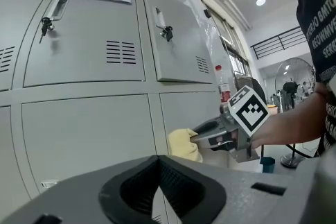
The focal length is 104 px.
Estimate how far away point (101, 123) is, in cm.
18.4
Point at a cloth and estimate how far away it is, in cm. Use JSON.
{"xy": [184, 144], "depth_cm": 22.3}
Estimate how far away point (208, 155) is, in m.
0.317
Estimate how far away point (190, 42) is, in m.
0.346
